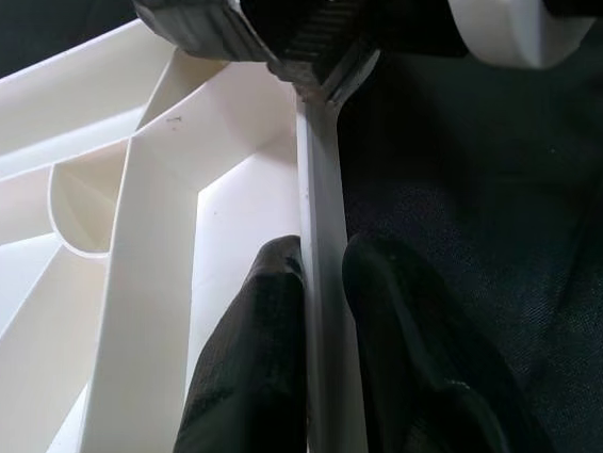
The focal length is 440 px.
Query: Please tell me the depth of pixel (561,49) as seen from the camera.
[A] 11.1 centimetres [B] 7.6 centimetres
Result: [B]
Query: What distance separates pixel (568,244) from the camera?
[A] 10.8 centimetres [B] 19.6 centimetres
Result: [A]
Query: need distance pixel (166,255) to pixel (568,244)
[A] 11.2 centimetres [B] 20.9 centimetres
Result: [A]
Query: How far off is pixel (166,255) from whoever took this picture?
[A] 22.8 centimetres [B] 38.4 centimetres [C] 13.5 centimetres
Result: [C]
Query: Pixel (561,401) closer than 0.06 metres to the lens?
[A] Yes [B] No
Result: [B]
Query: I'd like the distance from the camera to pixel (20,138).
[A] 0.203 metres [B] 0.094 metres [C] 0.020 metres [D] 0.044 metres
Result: [A]
